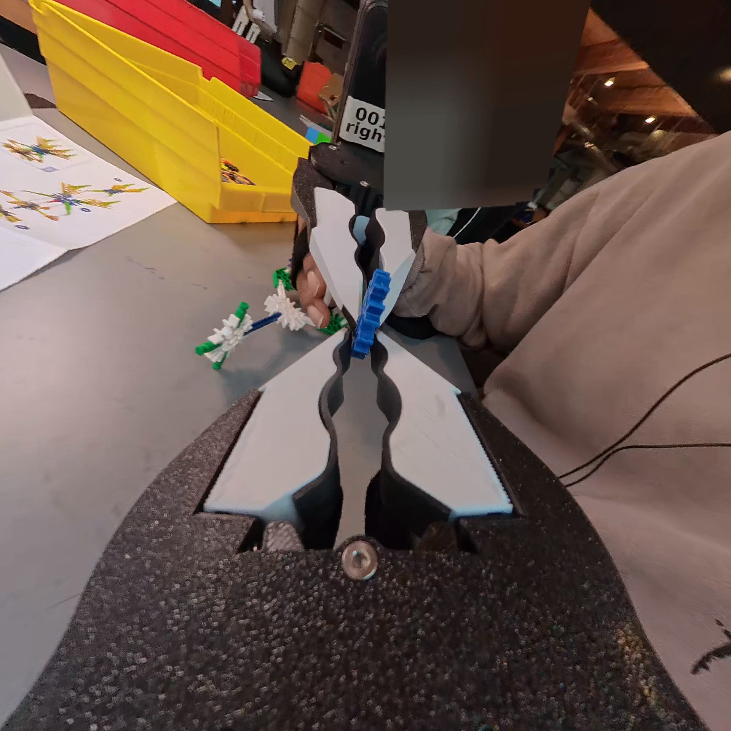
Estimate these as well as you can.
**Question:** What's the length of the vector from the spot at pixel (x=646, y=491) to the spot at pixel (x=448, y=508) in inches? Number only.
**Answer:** 8.3

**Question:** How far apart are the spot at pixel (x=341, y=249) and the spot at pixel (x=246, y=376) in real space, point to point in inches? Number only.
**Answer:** 4.6

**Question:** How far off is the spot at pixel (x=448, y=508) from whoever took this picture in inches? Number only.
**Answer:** 2.5

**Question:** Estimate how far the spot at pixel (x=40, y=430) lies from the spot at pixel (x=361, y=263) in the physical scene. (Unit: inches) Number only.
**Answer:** 7.7

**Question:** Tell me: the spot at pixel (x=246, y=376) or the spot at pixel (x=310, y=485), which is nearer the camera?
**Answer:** spot at pixel (x=310, y=485)

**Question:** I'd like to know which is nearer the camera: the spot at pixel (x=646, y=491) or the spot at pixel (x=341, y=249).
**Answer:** spot at pixel (x=341, y=249)

